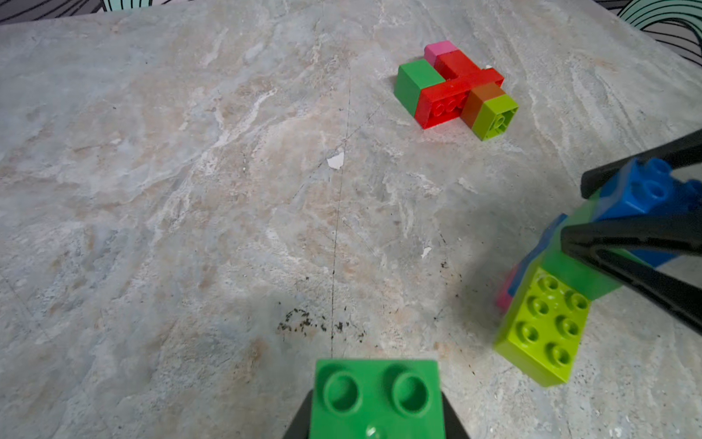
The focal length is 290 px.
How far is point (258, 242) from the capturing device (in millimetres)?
228

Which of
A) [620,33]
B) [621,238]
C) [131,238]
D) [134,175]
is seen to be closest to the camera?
[621,238]

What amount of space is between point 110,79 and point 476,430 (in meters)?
0.427

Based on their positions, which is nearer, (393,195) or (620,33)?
(393,195)

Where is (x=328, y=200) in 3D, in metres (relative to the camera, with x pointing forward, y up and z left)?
(0.251, 0.015, 0.018)

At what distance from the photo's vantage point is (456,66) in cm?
30.7

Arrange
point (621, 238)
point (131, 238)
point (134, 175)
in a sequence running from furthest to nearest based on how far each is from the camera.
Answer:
point (134, 175) → point (131, 238) → point (621, 238)

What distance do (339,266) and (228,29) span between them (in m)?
0.324

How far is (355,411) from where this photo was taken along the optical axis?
0.068m

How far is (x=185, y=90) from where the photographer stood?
315 mm

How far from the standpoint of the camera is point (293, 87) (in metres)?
0.326

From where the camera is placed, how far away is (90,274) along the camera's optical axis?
0.696 feet

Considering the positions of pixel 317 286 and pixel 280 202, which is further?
pixel 280 202

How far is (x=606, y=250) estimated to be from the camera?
0.413ft

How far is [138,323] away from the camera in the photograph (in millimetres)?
196

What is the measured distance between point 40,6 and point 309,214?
16.48 inches

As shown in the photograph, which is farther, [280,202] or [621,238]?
[280,202]

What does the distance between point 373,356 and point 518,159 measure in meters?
0.228

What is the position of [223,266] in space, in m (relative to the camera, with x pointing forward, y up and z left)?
(0.218, -0.032, 0.090)

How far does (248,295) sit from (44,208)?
0.170 m

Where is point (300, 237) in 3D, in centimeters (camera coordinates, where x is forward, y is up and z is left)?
(23.2, -1.3, 3.9)

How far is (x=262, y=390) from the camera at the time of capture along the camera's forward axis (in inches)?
6.98

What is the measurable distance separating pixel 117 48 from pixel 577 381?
0.514 meters
